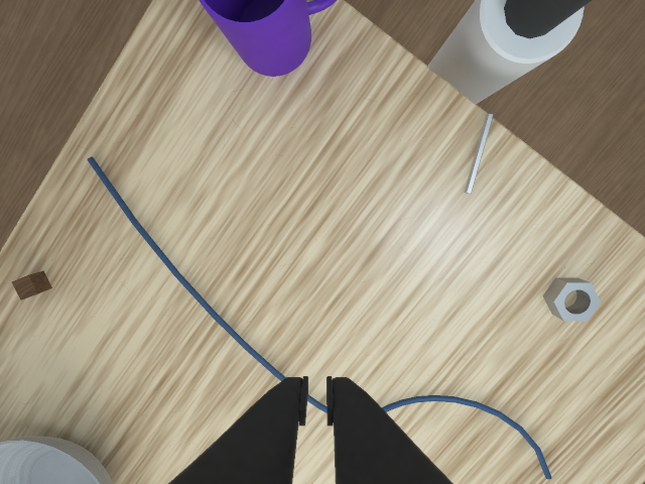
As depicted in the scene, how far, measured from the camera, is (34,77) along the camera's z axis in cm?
113.8

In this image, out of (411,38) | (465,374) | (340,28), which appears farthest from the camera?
(411,38)

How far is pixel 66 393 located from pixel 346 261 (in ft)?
1.144

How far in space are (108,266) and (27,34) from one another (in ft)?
3.855

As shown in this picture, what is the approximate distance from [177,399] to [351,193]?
0.296 m

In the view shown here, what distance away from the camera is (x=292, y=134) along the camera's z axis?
0.369 m

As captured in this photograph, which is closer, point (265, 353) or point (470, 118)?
point (470, 118)

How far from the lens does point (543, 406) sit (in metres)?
0.397

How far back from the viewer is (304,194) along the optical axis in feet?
1.236

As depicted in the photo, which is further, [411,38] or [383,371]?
[411,38]

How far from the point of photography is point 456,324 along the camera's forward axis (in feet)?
1.276

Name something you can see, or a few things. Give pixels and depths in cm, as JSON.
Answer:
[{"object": "block", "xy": [31, 284], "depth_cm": 38.1}, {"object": "nut", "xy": [582, 301], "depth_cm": 37.1}]

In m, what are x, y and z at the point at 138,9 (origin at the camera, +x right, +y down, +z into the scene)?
(-0.541, -0.684, 1.098)

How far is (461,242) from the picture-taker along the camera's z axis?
37.7 cm

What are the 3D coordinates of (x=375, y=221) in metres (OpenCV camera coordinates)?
(0.054, -0.021, 0.377)

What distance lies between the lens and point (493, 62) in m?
0.352

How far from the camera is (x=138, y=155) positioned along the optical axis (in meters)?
0.378

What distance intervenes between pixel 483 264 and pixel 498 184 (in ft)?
0.268
